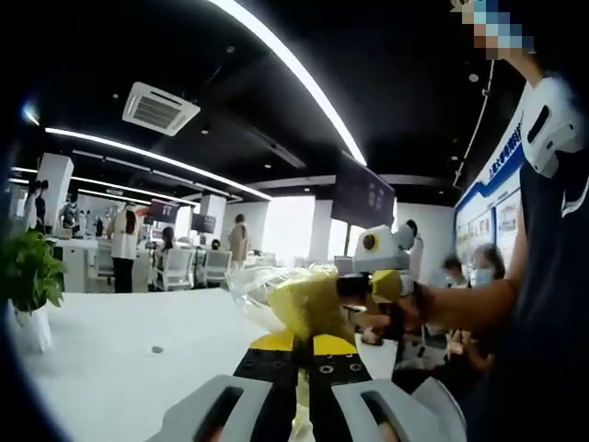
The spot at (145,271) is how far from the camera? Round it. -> 7 feet, roughly.
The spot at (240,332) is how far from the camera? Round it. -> 2 feet, roughly.
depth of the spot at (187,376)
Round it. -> Maybe 1 foot.
